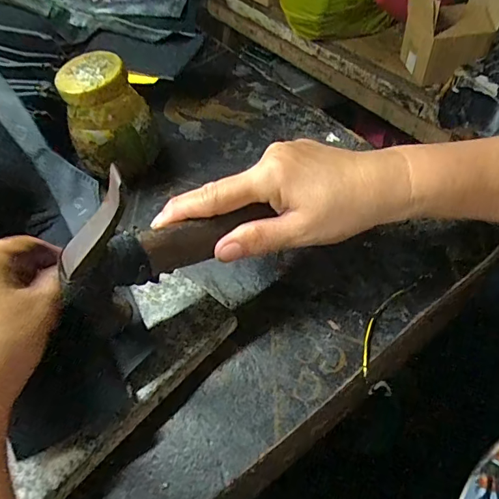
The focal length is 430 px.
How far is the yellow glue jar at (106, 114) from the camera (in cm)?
36.6
